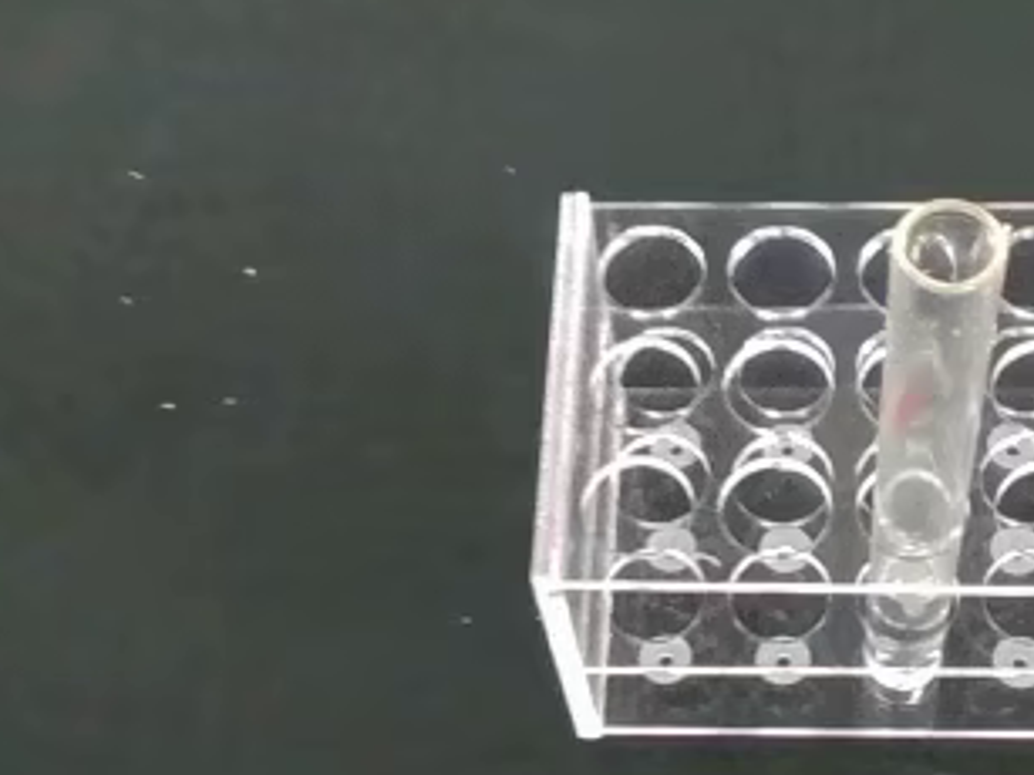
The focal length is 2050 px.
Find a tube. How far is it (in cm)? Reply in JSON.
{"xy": [954, 244], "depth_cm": 28.9}
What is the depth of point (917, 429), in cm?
32.0
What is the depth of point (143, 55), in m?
0.493
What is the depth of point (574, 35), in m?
0.492
